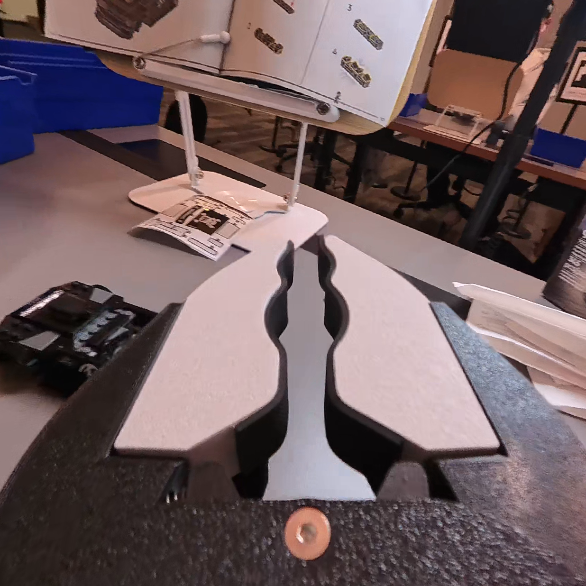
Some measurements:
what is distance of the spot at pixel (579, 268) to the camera approximately 0.415 m
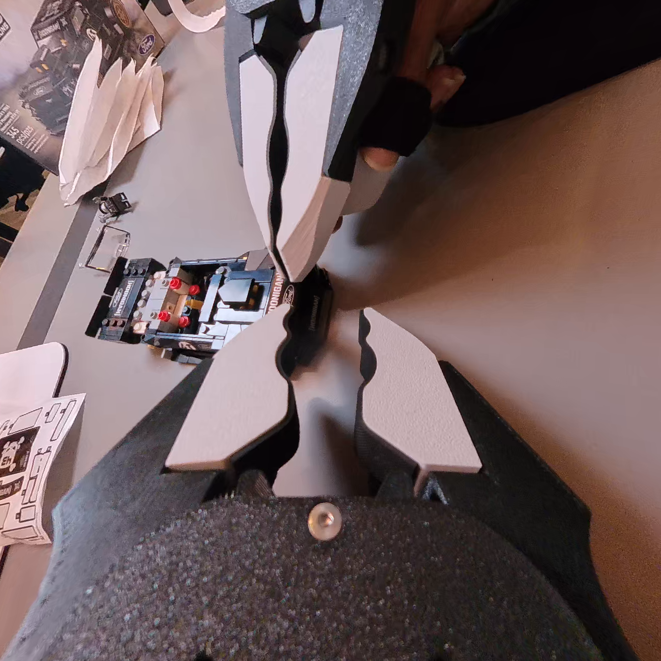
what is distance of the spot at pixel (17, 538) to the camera approximately 0.188 m
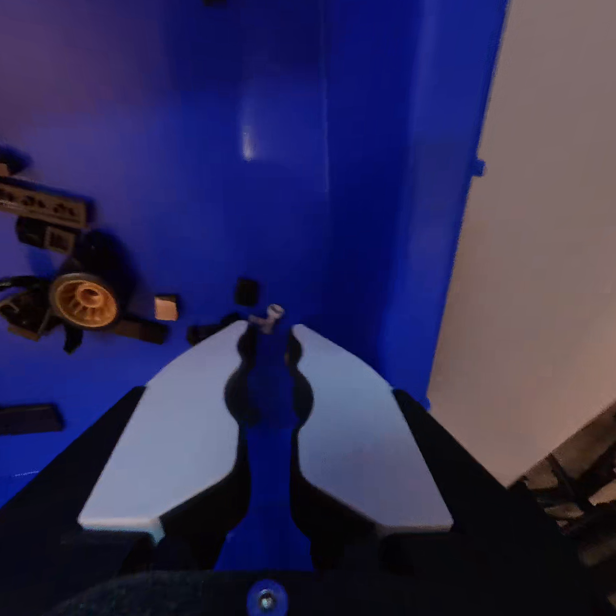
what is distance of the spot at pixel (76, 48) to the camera approximately 0.094 m
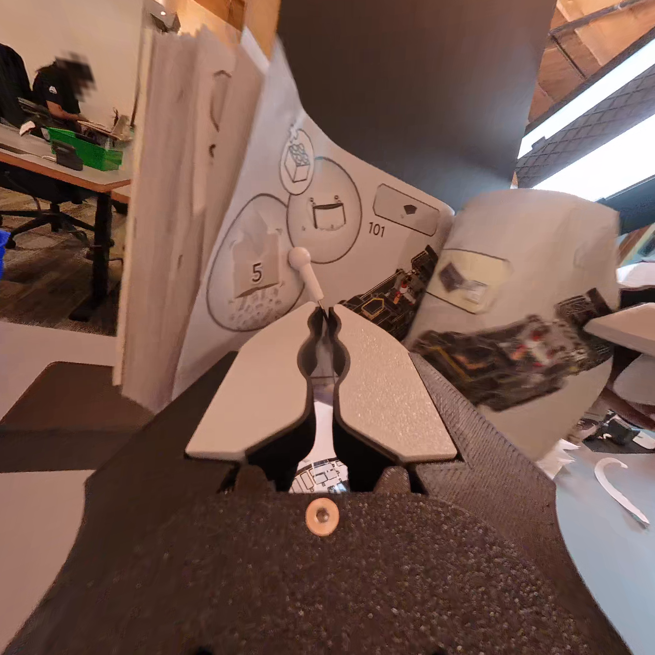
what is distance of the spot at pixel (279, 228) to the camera approximately 0.105 m
